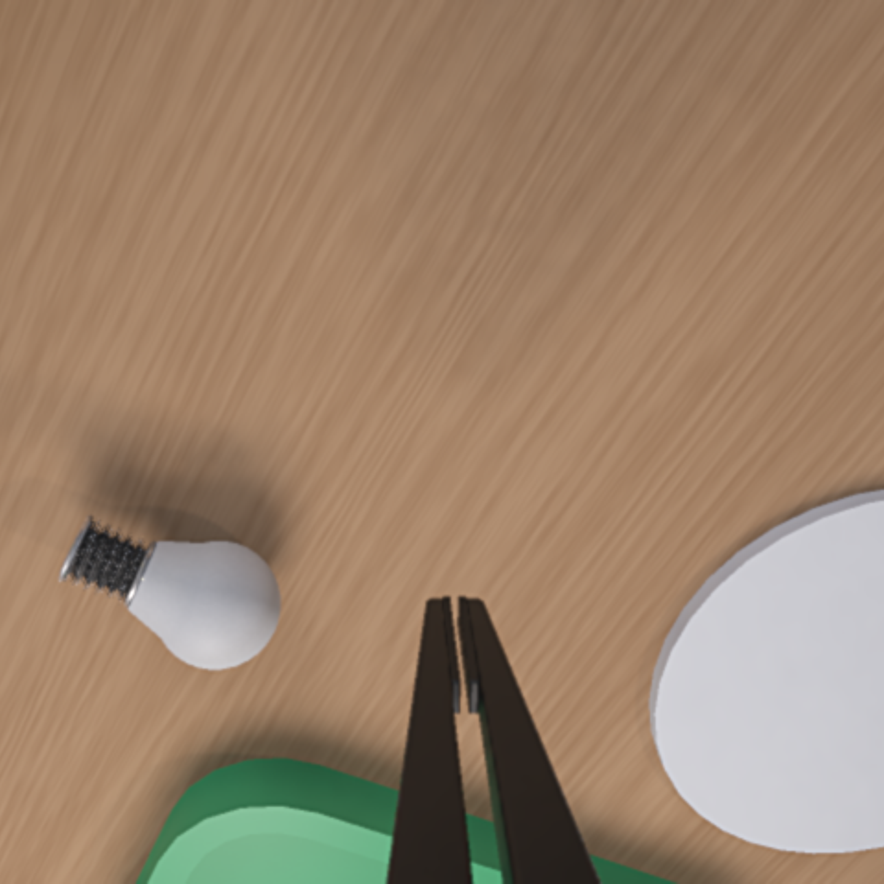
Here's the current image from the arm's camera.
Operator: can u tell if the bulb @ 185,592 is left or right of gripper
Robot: That's left.
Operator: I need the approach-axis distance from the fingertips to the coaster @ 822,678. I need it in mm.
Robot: 40mm ahead.
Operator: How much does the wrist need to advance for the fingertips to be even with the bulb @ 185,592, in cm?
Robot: That'd be 1.9cm.
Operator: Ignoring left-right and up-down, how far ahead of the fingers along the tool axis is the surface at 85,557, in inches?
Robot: Roughly 0.8in ahead of the tips.
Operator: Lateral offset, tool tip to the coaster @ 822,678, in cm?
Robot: About 8.7cm right.
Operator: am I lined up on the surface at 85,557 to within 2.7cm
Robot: No
